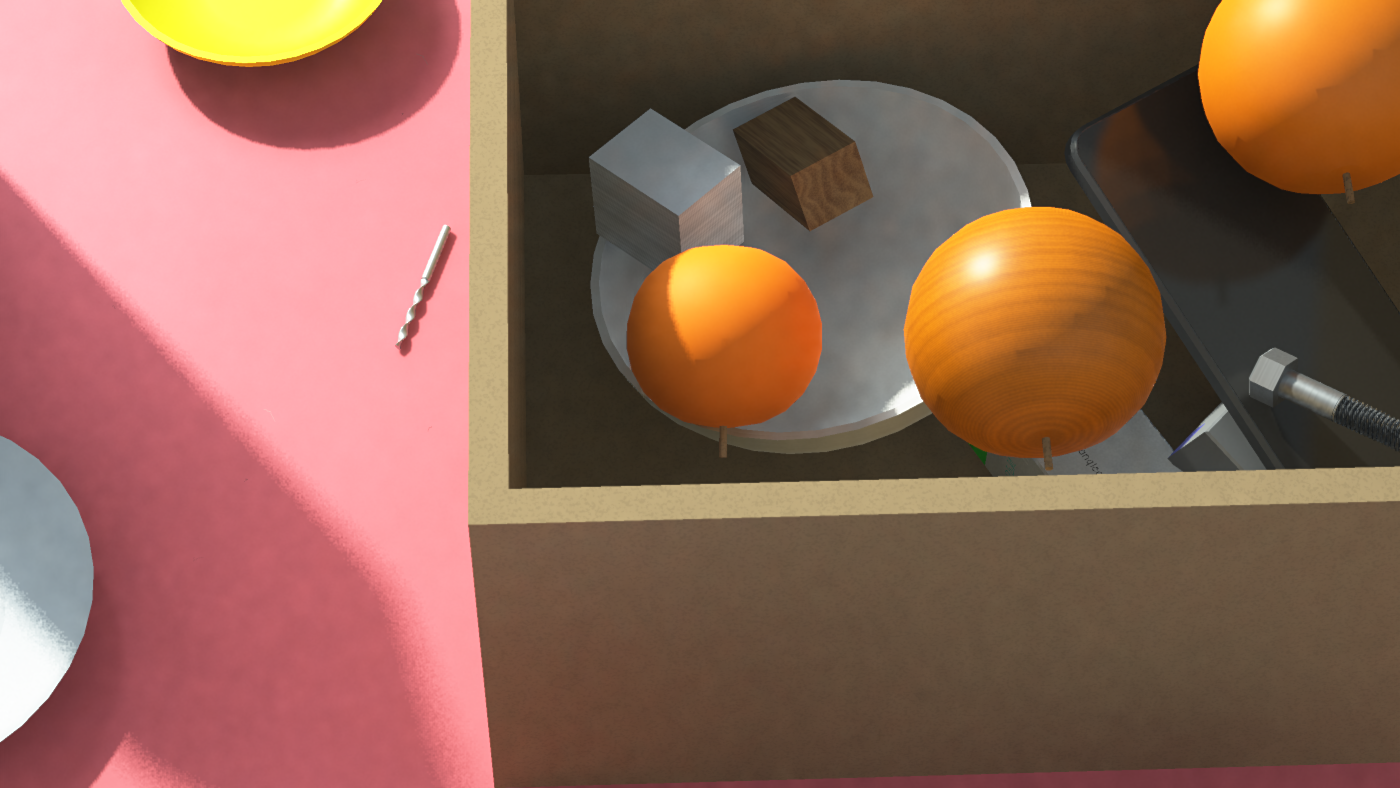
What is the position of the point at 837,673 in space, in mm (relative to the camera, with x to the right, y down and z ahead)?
(42, 86, 930)

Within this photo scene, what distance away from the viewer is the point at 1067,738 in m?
0.974

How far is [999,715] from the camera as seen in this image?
958 mm

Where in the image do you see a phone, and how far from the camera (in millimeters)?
(1245, 273), 1007 millimeters

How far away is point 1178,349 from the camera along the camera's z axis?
1.083 meters

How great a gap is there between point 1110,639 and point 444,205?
1.082 ft

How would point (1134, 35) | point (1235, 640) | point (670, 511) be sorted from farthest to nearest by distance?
point (1134, 35) → point (1235, 640) → point (670, 511)

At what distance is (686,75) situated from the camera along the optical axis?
1.076m

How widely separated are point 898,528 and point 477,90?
196 mm

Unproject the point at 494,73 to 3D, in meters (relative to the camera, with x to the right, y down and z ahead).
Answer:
(-0.064, -0.099, 0.934)

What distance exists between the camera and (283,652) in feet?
3.330

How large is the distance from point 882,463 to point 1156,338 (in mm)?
163

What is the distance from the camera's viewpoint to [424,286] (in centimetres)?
109.4

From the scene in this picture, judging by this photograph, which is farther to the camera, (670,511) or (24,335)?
(24,335)

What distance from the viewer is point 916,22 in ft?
3.466

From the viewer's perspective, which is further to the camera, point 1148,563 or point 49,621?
point 49,621

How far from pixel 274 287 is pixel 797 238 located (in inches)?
7.57

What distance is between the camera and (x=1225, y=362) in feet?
3.258
